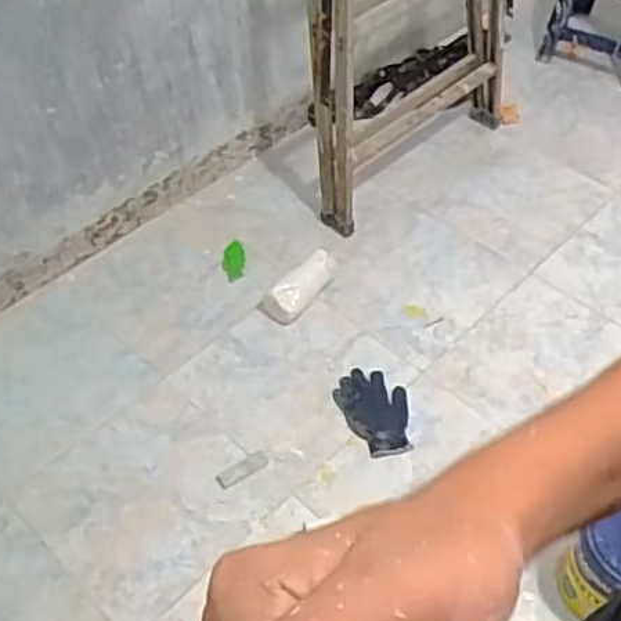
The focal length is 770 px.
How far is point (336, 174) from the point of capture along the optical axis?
6.140 ft

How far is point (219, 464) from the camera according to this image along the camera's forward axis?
1.57 metres

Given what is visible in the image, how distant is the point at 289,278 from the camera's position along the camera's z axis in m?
1.78

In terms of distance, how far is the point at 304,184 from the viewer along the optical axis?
2.15 m

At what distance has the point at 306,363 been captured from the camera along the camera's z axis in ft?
5.62

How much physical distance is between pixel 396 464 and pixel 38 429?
0.78 meters

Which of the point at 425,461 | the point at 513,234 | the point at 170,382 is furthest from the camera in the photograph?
the point at 513,234

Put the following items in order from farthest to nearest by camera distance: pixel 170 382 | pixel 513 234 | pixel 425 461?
pixel 513 234, pixel 170 382, pixel 425 461

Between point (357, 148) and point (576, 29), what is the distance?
109.5 cm

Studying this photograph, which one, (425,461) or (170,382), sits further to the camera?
(170,382)

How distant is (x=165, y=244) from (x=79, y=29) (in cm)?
58.0

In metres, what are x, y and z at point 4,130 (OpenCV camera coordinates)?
(-0.623, -0.366, 1.580)

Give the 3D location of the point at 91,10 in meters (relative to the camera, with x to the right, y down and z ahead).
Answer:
(-0.439, -0.602, 1.564)

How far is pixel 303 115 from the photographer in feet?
7.20

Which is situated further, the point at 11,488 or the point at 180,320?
the point at 180,320

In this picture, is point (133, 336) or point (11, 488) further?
point (133, 336)

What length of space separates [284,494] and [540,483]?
1332mm

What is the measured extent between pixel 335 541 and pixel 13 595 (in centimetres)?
144.1

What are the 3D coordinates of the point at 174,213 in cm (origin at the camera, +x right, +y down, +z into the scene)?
(-36.0, -25.7, 205.5)

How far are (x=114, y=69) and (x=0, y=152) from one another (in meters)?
0.30

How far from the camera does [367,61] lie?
2391 millimetres

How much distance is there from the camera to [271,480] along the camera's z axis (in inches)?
60.97

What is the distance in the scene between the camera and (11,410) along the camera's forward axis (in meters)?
1.70
